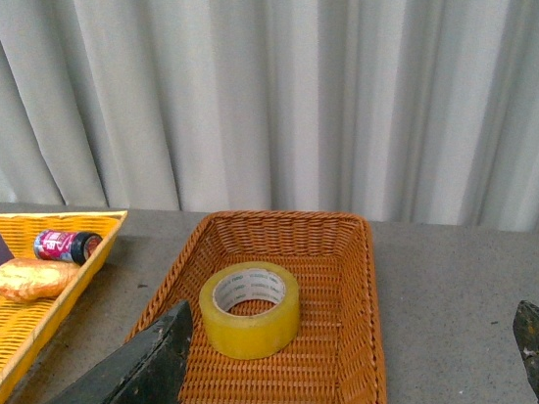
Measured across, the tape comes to 4 inches.
